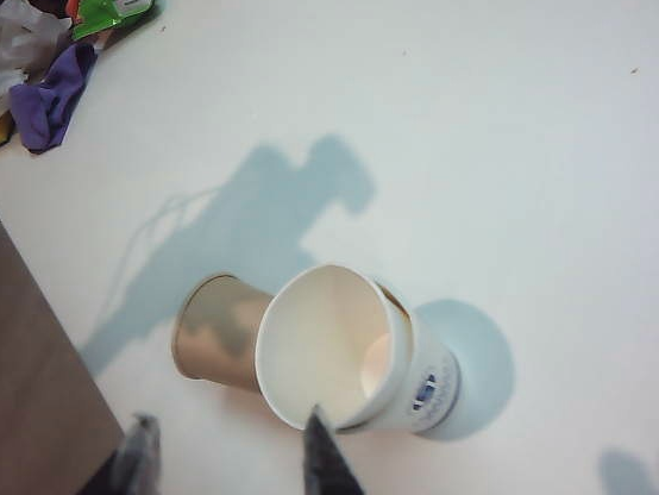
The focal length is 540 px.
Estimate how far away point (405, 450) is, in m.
0.309
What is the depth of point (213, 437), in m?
0.395
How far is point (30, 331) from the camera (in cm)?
204.1
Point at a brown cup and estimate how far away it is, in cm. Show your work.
Pixel: (219, 319)
Edge pixels: (213, 381), (228, 274)
Size in pixels = sqrt((228 - 213)^2 + (381 - 274)^2) = 108 px
Physical size ≈ 7.2 cm
Depth = focal length * physical size / size in pixels = 540 * 7.2 / 108 = 36.0 cm
